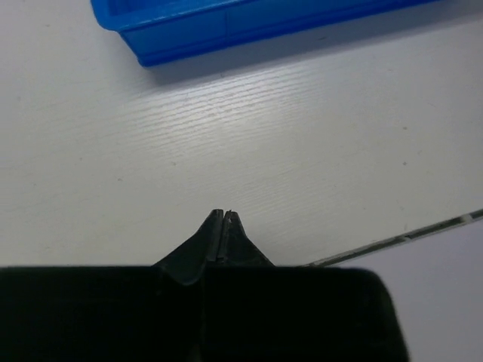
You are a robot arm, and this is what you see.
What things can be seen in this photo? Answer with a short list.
Plastic container, pale tabletop, gripper
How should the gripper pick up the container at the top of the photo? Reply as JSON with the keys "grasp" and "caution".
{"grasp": "pinch the rim of one side wall", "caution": "lift slowly and keep it level so nothing inside spills"}
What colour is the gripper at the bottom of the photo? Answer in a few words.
Black
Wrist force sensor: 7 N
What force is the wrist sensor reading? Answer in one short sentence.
The wrist force sensor reads 7 N.
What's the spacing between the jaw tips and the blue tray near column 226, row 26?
Distance is 17.4 cm.
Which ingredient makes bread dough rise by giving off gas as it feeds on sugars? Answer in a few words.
Yeast
